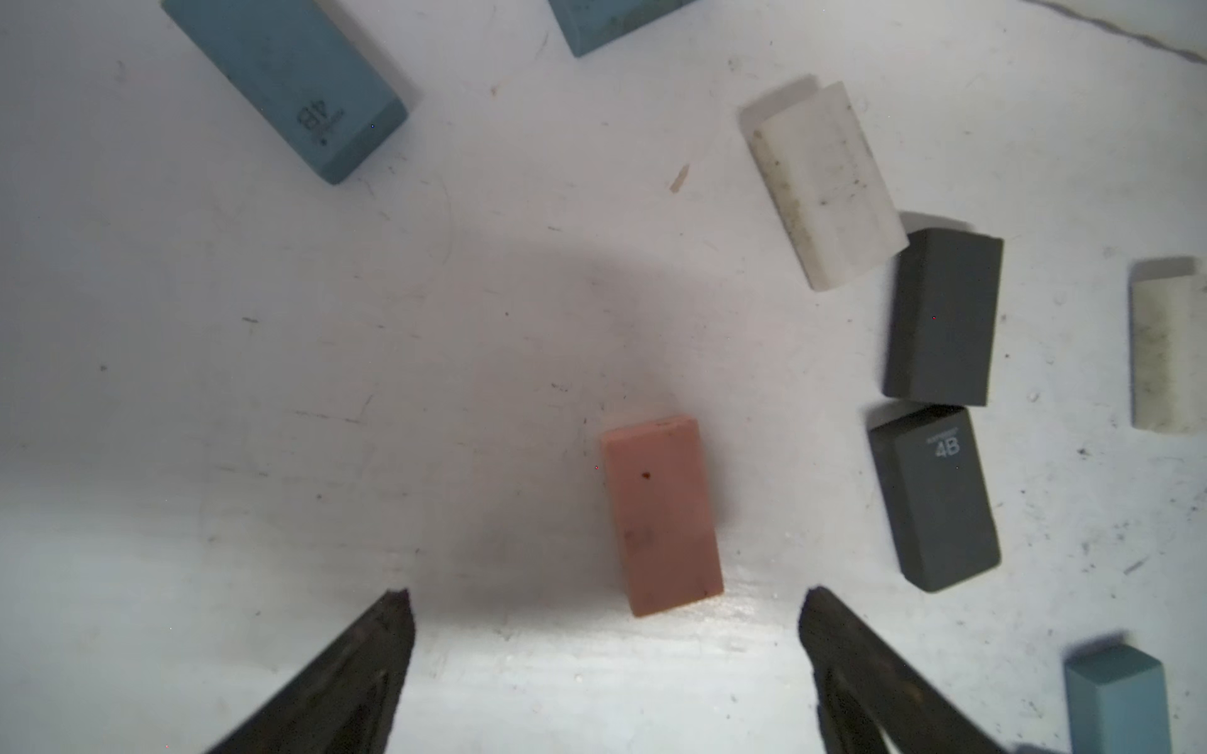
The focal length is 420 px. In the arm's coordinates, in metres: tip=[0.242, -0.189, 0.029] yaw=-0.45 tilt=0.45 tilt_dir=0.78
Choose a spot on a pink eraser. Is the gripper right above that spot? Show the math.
Pink eraser: pixel (651, 453)
Spot straight below the gripper: (590, 565)
Offset right in the image ≈ 0.014 m
Offset up in the image ≈ 0.030 m
Image right, in the arm's axes = (cos(yaw), sin(yaw)) = (cos(-0.45), sin(-0.45)) = (0.900, -0.435)
Image up, in the arm's axes = (-sin(yaw), cos(yaw)) = (0.435, 0.900)
Move = offset right · image right + offset up · image up = 0.014 · (0.900, -0.435) + 0.030 · (0.435, 0.900) = (0.026, 0.021) m
Goal = tip + move = (0.242, -0.189) + (0.026, 0.021) = (0.268, -0.168) m
Distance to move = √(0.026² + 0.021²) = 0.033 m
Lined up (within 0.02 m)? 0.033 ≥ 0.02, so no
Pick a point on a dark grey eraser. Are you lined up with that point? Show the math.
Dark grey eraser: pixel (949, 268)
Spot straight below the gripper: (590, 565)
Offset right in the image ≈ 0.095 m
Offset up in the image ≈ 0.074 m
Image right, in the arm's axes = (cos(yaw), sin(yaw)) = (cos(-0.45), sin(-0.45)) = (0.900, -0.435)
Image up, in the arm's axes = (-sin(yaw), cos(yaw)) = (0.435, 0.900)
Move = offset right · image right + offset up · image up = 0.095 · (0.900, -0.435) + 0.074 · (0.435, 0.900) = (0.118, 0.025) m
Goal = tip + move = (0.242, -0.189) + (0.118, 0.025) = (0.360, -0.164) m
Distance to move = √(0.118² + 0.025²) = 0.121 m
Lined up (within 0.02 m)? 0.121 ≥ 0.02, so no
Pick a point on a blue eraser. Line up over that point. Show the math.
Blue eraser: pixel (278, 48)
Spot straight below the gripper: (590, 565)
Offset right in the image ≈ -0.068 m
Offset up in the image ≈ 0.116 m
Image right, in the arm's axes = (cos(yaw), sin(yaw)) = (cos(-0.45), sin(-0.45)) = (0.900, -0.435)
Image up, in the arm's axes = (-sin(yaw), cos(yaw)) = (0.435, 0.900)
Move = offset right · image right + offset up · image up = -0.068 · (0.900, -0.435) + 0.116 · (0.435, 0.900) = (-0.011, 0.134) m
Goal = tip + move = (0.242, -0.189) + (-0.011, 0.134) = (0.231, -0.055) m
Distance to move = √((-0.011)² + 0.134²) = 0.134 m
Lined up before the move (within 0.02 m)? 0.134 ≥ 0.02, so no
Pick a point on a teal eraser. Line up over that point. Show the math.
Teal eraser: pixel (584, 32)
Spot straight below the gripper: (590, 565)
Offset right in the image ≈ -0.001 m
Offset up in the image ≈ 0.125 m
Image right, in the arm's axes = (cos(yaw), sin(yaw)) = (cos(-0.45), sin(-0.45)) = (0.900, -0.435)
Image up, in the arm's axes = (-sin(yaw), cos(yaw)) = (0.435, 0.900)
Move = offset right · image right + offset up · image up = -0.001 · (0.900, -0.435) + 0.125 · (0.435, 0.900) = (0.053, 0.113) m
Goal = tip + move = (0.242, -0.189) + (0.053, 0.113) = (0.295, -0.076) m
Distance to move = √(0.053² + 0.113²) = 0.125 m
Lined up before the move (within 0.02 m)? 0.125 ≥ 0.02, so no
